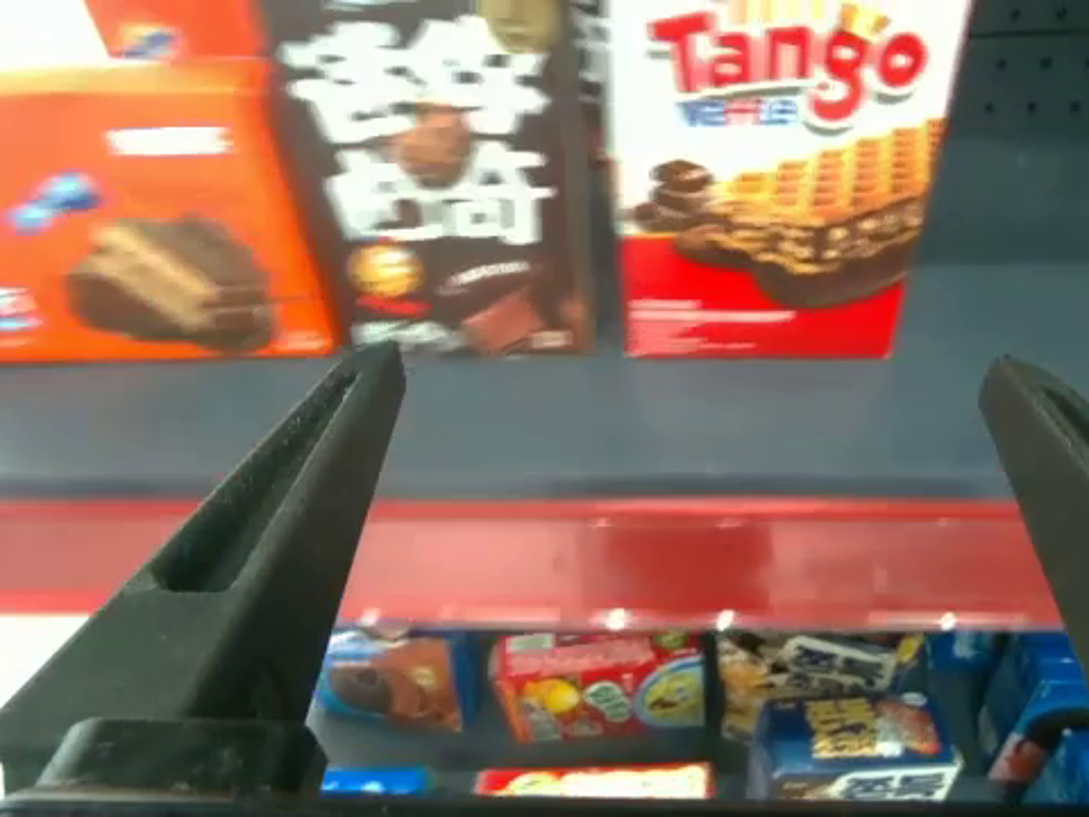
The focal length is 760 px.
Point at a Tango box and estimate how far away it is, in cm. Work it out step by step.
Pixel: (781, 169)
Endpoints: (615, 179), (933, 179)
Size in pixels = 933 - 615 = 318 px
Physical size ~ 9.8 cm
Depth = focal length * physical size / size in pixels = 760 * 9.8 / 318 = 23.4 cm
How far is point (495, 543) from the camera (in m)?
0.23
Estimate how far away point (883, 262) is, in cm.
24.9
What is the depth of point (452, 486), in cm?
23.2
